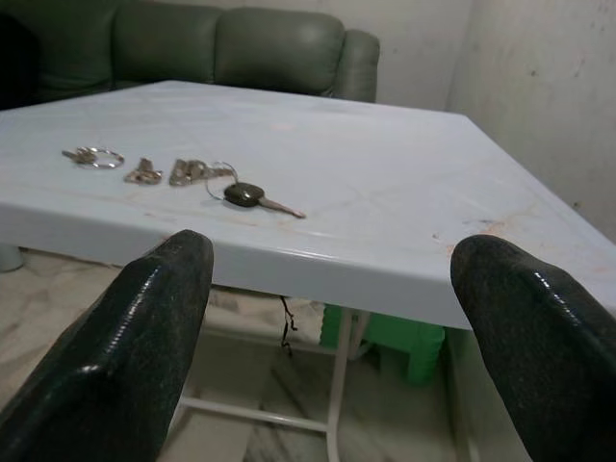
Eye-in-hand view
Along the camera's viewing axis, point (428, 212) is 381mm out.
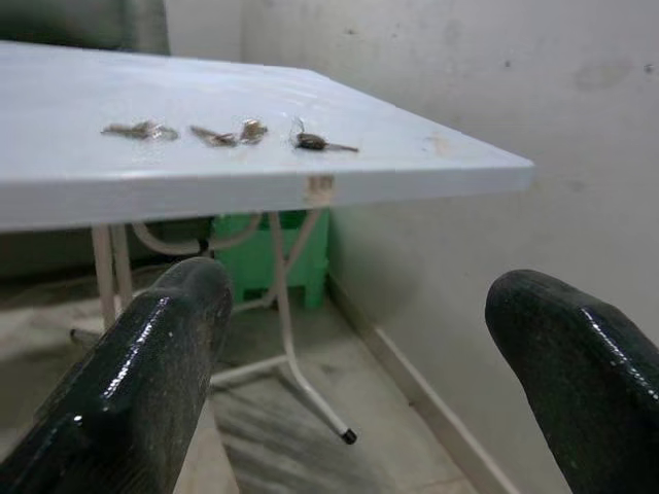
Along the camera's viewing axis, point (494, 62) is 828mm out.
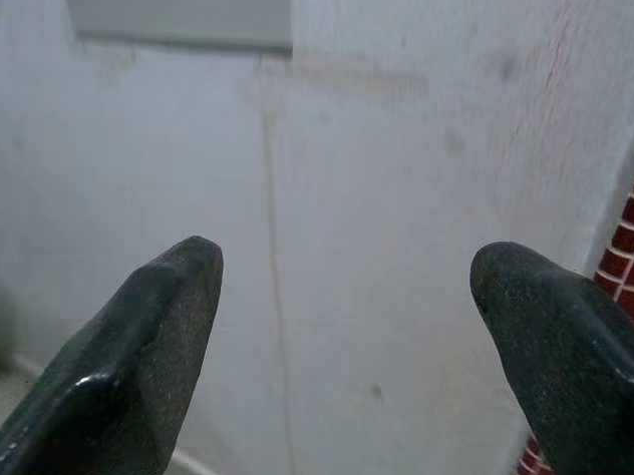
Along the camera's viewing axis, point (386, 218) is 410mm out.
